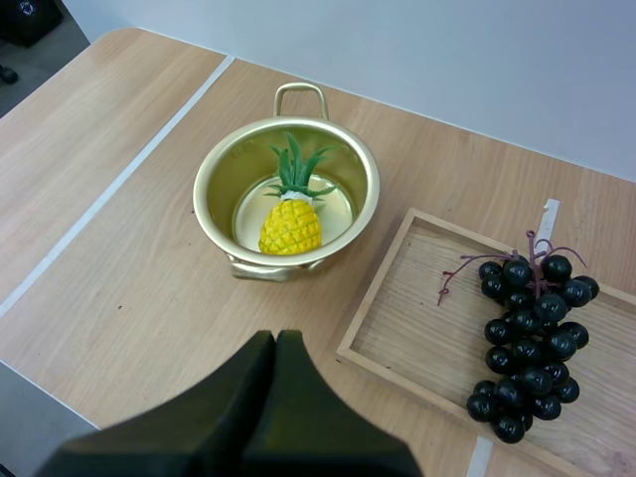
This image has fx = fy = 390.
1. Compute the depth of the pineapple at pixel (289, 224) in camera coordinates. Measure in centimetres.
approx. 33.2 cm
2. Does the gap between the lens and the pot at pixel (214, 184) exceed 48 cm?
no
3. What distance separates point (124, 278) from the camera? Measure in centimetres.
approx. 38.2 cm
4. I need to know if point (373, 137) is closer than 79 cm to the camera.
yes
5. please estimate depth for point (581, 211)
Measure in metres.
approx. 0.393 m
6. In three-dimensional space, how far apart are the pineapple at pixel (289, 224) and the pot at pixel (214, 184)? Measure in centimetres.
approx. 8.7 cm
